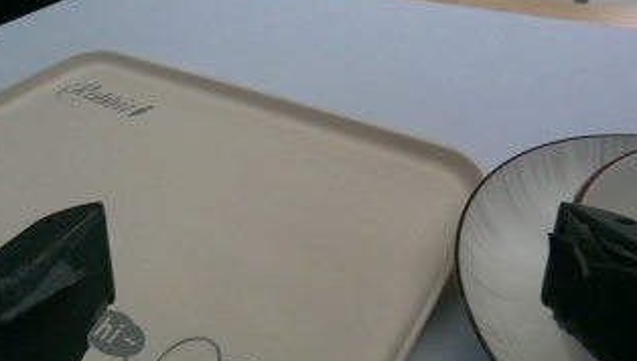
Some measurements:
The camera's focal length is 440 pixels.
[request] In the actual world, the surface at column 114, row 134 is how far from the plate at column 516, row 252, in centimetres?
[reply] ~26.4 centimetres
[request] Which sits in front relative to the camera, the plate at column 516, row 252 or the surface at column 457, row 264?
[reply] The surface at column 457, row 264
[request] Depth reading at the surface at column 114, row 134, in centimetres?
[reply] ~30.5 centimetres
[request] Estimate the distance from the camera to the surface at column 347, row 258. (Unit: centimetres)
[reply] ~21.4 centimetres
